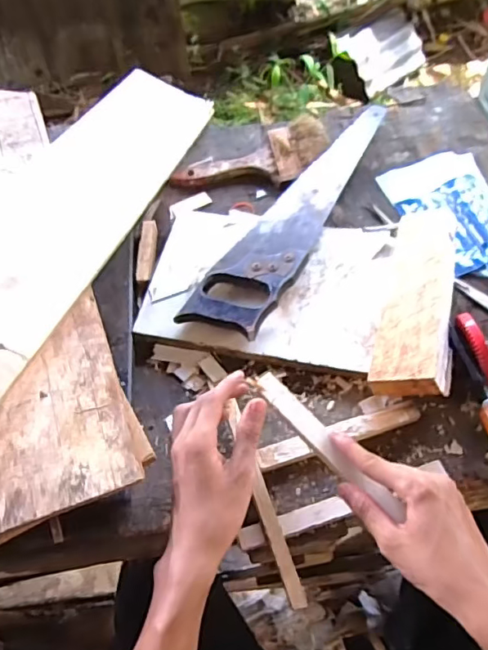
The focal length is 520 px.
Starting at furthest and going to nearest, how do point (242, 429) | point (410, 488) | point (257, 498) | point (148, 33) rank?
point (148, 33), point (257, 498), point (242, 429), point (410, 488)

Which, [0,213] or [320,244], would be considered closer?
[0,213]

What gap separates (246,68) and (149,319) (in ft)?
6.818

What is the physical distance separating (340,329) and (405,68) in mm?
2095

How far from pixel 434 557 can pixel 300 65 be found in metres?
2.271

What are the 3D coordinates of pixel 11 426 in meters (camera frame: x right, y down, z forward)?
(-0.195, 0.086, 0.442)

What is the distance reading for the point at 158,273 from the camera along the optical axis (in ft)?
2.069

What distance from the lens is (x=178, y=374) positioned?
57.9cm

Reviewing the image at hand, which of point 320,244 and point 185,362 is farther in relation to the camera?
point 320,244

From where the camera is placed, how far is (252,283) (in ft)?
1.995

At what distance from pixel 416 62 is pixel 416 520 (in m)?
2.346

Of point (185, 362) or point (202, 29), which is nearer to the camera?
point (185, 362)

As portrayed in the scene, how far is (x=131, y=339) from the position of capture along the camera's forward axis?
23.31 inches

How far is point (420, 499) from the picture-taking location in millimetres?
380

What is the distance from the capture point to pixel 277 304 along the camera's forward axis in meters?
0.586

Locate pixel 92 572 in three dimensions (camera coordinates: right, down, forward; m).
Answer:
(-0.317, 0.521, 1.081)

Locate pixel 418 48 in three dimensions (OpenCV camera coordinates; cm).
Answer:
(73.8, -116.3, 222.9)

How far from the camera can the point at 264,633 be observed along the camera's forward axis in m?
1.087

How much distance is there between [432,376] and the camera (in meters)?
0.474

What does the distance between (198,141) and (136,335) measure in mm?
340

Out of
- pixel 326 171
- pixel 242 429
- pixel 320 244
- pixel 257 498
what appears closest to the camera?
pixel 242 429

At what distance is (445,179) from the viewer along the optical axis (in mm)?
709

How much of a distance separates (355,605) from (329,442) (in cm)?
80.7
